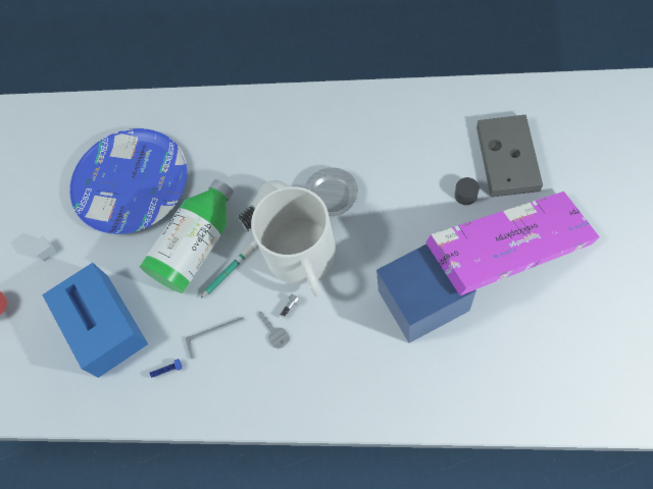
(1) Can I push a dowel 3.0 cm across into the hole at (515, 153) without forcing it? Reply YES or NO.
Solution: NO
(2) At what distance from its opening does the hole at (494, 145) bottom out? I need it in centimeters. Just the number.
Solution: 0.8
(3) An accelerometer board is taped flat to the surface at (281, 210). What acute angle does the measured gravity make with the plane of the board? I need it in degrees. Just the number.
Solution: 0
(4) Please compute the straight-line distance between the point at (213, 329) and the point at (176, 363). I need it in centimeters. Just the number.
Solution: 5.9
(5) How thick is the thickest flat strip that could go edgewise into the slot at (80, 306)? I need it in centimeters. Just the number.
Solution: 1.2
